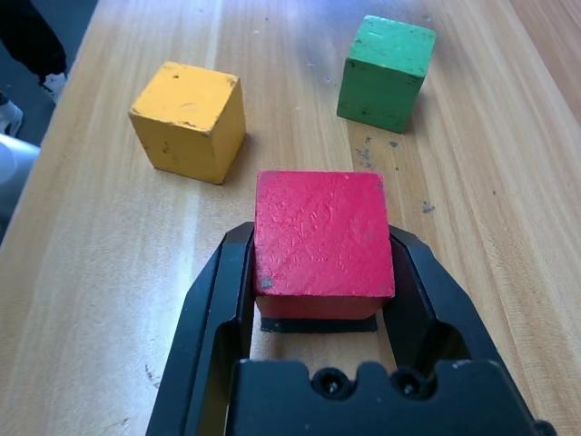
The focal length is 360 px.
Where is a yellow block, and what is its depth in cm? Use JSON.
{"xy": [186, 115], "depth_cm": 16.4}
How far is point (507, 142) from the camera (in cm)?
20.7
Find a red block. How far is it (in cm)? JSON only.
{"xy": [321, 231], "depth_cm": 11.5}
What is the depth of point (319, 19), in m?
0.265
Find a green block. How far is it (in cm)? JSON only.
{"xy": [386, 64], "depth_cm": 18.4}
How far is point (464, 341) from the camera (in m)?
0.079
